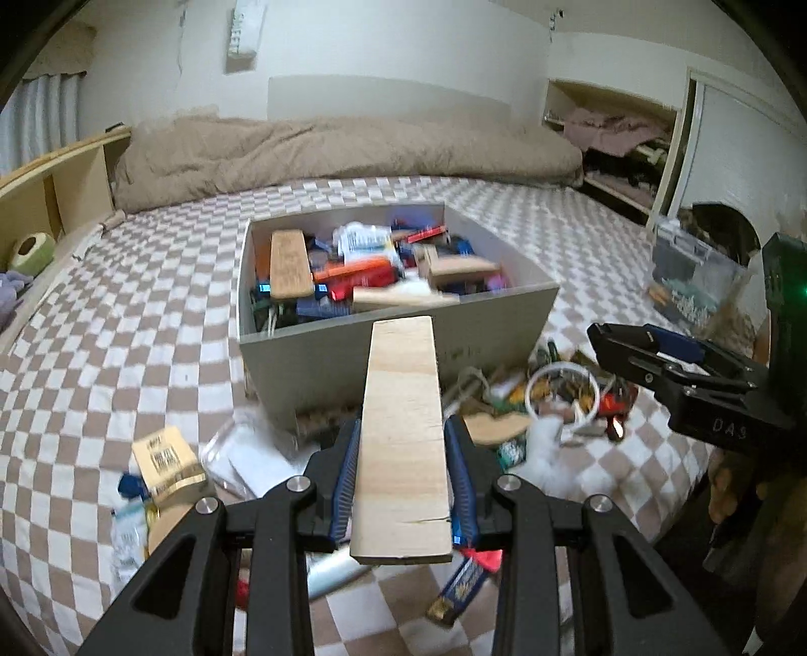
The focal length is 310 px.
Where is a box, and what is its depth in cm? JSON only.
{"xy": [306, 367], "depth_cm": 22.5}
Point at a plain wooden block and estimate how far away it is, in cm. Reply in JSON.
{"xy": [402, 525], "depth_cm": 8.6}
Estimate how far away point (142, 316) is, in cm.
34.3
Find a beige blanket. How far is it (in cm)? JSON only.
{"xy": [194, 158], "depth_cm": 66.0}
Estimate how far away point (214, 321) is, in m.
0.36
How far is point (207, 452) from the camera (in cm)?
22.5
